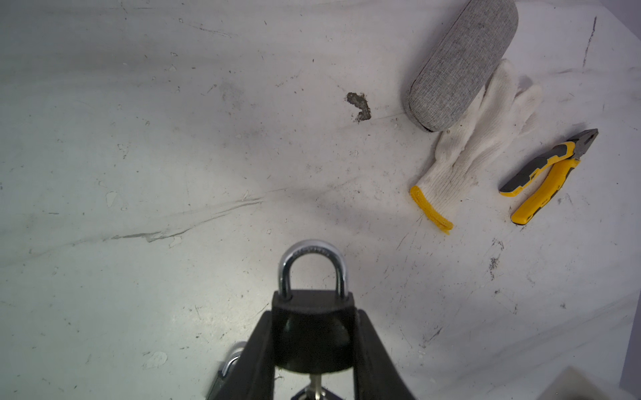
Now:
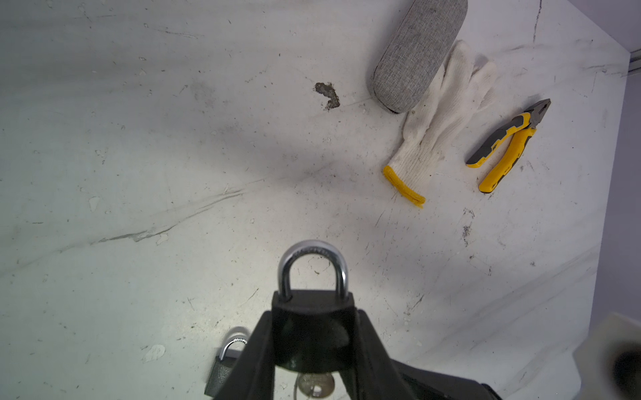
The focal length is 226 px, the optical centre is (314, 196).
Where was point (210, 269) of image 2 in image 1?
[221, 278]
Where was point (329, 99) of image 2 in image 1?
[360, 110]
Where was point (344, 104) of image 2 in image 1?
[376, 117]
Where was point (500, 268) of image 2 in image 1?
[527, 307]
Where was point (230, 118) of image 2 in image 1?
[256, 122]
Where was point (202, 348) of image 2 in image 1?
[205, 361]
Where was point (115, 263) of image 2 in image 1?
[125, 263]
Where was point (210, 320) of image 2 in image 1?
[216, 332]
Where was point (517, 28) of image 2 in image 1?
[567, 51]
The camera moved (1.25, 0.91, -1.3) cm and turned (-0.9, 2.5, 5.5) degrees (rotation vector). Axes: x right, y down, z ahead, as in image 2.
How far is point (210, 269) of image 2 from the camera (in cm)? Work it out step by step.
In image 1: (221, 278)
Lens distortion: small
Corrected for the turn = (221, 278) rotated by (0.9, -2.5, -5.5) degrees = (218, 285)
Disparity in y = 285 − 269 = 16 px
Pixels from centre = 285 − 196 = 89 px
Depth = (focal length × move down − pixels from centre × move ahead) ÷ disparity = (226 × 0.91 − 89 × (-1.3)) ÷ 16 = (205.66 − (-115.7)) ÷ 16 = 321.36 ÷ 16 = 20.1 cm
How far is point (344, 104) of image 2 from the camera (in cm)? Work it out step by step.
In image 1: (376, 117)
Lens distortion: small
Corrected for the turn = (376, 117) rotated by (0.9, -2.5, -5.5) degrees = (358, 109)
Disparity in x = 358 − 344 = 14 px
Pixels from centre = 358 − 314 = 44 px
Depth = (focal length × move right − pixels from centre × move ahead) ÷ disparity = (226 × 1.25 − 44 × (-1.3)) ÷ 14 = (282.5 − (-57.2)) ÷ 14 = 339.7 ÷ 14 = 24.3 cm
